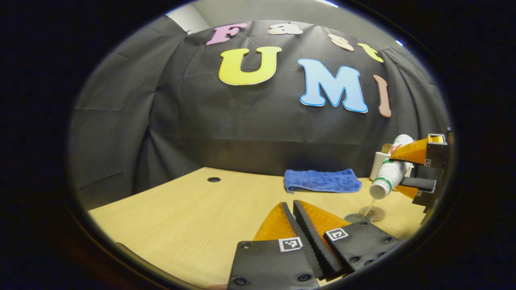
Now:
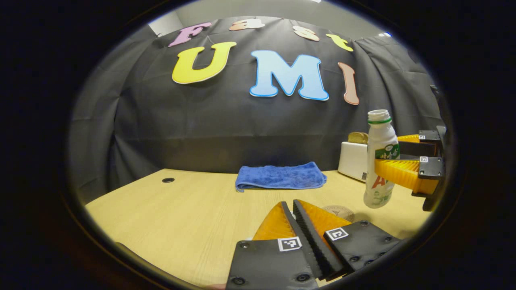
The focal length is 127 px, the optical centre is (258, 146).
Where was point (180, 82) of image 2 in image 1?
[229, 83]
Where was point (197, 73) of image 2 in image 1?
[247, 75]
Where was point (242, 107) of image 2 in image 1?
[293, 113]
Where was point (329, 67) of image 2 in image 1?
[367, 80]
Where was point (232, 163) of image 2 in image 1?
[278, 166]
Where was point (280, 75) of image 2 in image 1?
[327, 85]
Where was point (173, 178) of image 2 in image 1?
[219, 177]
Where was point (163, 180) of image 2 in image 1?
[208, 179]
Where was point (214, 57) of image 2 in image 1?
[262, 61]
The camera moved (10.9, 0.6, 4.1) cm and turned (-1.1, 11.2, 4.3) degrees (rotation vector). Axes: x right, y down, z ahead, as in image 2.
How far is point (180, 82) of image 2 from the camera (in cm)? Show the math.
Same point in image 1: (229, 83)
Lens distortion: too large to triangulate
Depth by eye ≈ 48.8 cm
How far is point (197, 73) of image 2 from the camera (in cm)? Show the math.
Same point in image 1: (247, 75)
Lens distortion: too large to triangulate
Depth by eye ≈ 49.2 cm
